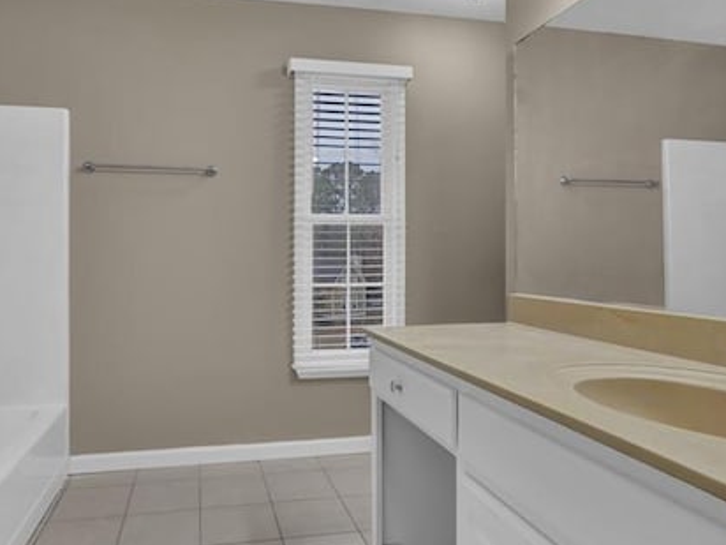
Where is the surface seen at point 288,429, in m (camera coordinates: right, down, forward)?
(-0.42, 0.86, 2.96)

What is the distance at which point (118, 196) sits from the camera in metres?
2.67

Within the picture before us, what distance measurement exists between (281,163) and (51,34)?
1310 mm

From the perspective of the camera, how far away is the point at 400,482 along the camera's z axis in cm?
180

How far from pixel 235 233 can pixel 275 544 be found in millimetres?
1506

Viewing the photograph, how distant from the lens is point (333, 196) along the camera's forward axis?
2.95 m

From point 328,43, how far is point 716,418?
101 inches

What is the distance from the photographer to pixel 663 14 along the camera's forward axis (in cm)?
148

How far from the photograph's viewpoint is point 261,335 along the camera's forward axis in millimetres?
2899

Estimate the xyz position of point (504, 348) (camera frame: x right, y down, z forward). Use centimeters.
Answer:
(37, 20, 147)

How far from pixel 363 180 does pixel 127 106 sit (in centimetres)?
130

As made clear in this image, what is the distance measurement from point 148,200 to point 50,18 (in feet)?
3.36

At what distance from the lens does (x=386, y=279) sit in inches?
120

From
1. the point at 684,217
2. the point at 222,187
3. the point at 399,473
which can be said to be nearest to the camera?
the point at 684,217

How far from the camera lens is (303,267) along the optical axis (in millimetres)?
2907

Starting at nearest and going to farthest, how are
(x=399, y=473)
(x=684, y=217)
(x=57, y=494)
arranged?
1. (x=684, y=217)
2. (x=399, y=473)
3. (x=57, y=494)

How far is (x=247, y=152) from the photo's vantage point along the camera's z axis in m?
2.84

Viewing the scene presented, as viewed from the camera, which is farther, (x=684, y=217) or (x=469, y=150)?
(x=469, y=150)

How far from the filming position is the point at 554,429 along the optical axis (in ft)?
2.91

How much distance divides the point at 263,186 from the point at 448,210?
1.07 meters

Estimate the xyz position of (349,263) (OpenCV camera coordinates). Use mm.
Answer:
(-81, -51, 3001)

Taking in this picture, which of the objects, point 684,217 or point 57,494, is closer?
point 684,217

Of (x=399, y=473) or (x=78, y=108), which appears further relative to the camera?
(x=78, y=108)
